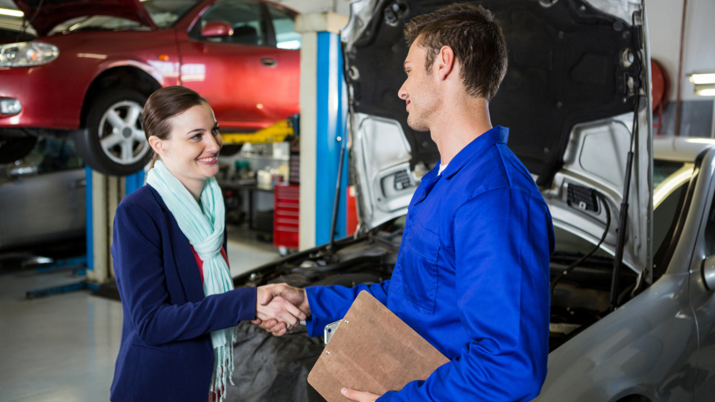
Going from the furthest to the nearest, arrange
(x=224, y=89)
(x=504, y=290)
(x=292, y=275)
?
1. (x=224, y=89)
2. (x=292, y=275)
3. (x=504, y=290)

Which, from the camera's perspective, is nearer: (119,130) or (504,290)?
(504,290)

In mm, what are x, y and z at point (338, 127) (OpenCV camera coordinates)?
(-172, -662, 4672)

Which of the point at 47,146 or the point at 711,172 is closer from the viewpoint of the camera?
the point at 711,172

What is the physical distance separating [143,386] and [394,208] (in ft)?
5.57

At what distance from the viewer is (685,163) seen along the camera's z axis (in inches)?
86.4

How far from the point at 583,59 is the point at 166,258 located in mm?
1557

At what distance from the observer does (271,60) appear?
4.62 meters

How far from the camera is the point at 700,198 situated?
2014 mm

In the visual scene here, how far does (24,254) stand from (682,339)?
22.0ft

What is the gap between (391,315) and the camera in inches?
41.7

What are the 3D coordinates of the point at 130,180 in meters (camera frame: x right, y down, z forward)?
(-2.14, -0.19, 4.88)

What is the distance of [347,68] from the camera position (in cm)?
252

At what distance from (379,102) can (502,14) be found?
0.80 meters

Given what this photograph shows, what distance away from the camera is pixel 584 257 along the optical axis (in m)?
2.13

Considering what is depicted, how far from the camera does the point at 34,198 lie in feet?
16.7

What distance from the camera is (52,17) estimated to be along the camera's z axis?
355cm

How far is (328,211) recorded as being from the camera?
4715 mm

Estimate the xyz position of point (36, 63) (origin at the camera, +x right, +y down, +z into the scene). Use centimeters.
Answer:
(-199, -85, 319)

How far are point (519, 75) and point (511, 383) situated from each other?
145 cm

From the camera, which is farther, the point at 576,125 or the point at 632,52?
the point at 576,125

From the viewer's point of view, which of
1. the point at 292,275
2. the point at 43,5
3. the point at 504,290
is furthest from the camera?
the point at 43,5

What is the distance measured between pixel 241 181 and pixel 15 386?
4919 mm
